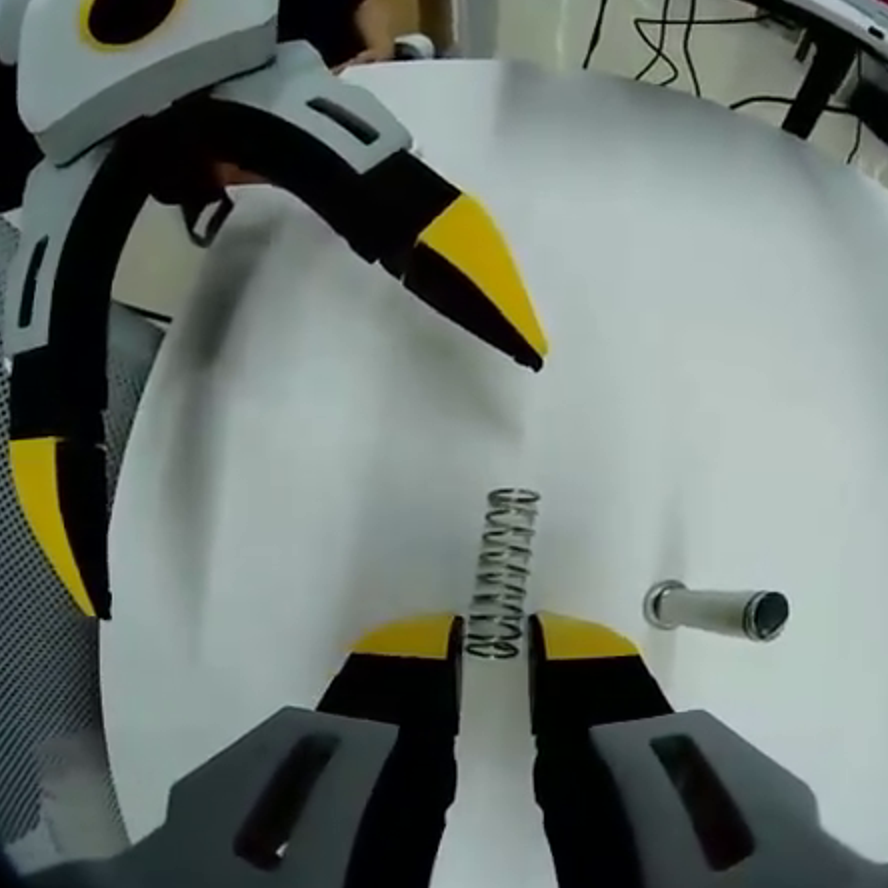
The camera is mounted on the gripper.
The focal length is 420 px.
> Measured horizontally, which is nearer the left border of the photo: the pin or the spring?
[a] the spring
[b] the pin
[a]
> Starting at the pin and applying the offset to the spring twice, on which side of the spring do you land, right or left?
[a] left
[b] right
[a]
